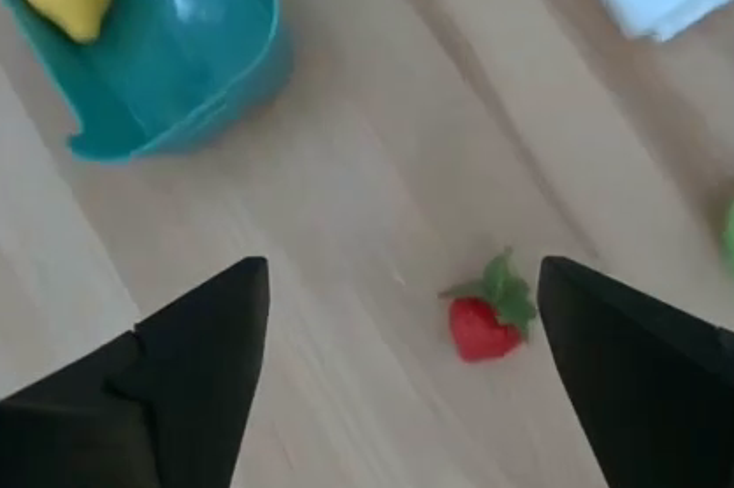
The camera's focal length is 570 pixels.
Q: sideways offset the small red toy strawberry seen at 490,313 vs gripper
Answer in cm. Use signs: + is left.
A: -4.0
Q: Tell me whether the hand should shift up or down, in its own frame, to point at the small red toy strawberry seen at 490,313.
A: down
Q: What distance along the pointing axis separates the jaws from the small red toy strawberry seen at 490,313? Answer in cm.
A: 9.1
